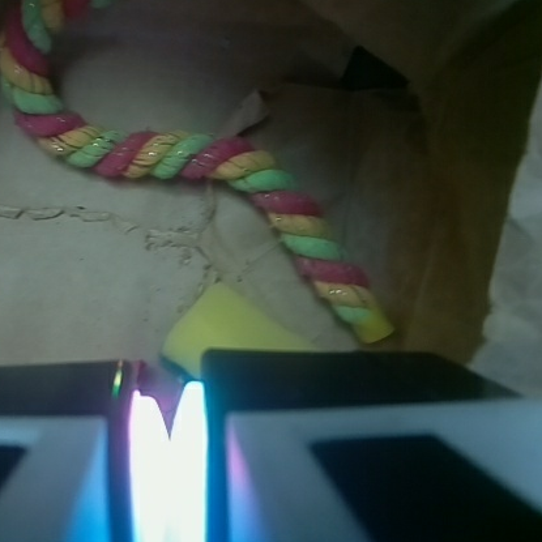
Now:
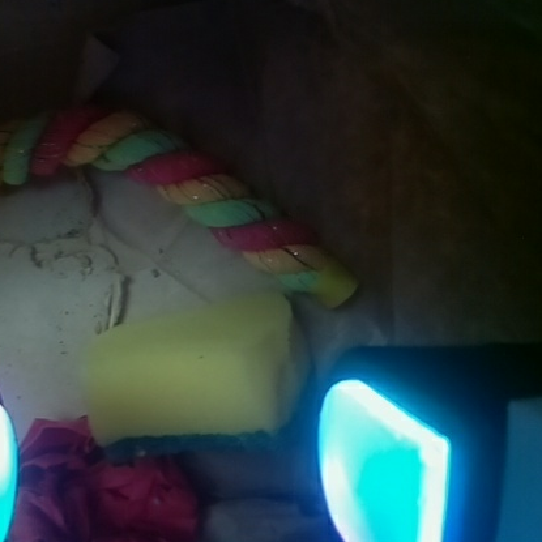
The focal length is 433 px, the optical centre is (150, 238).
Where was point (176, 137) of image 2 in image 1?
[291, 179]
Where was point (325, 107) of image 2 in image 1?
[405, 190]
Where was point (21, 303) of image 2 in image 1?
[126, 273]
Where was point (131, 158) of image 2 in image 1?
[260, 187]
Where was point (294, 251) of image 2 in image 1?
[358, 290]
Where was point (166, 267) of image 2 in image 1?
[248, 276]
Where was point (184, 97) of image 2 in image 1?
[303, 149]
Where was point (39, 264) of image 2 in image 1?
[148, 246]
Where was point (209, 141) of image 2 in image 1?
[313, 189]
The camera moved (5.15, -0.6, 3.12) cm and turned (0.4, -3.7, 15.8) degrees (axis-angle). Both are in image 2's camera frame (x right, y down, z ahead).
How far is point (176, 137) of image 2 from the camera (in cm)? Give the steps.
Same point in image 1: (291, 179)
Lens distortion: small
Corrected for the turn = (291, 179) rotated by (-0.4, 3.7, -15.8) degrees = (300, 140)
Shift in x = 300 − 176 = 124 px
Pixels from centre = 300 − 150 = 150 px
Depth = (focal length × move right − pixels from centre × move ahead) ÷ shift = (433 × 5.15 − 150 × 3.12) ÷ 124 = (2229.95 − 468) ÷ 124 = 1761.95 ÷ 124 = 14.2 cm
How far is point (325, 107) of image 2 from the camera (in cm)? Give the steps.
Same point in image 1: (405, 190)
Lens distortion: too large to triangulate
Depth ≈ 13.9 cm
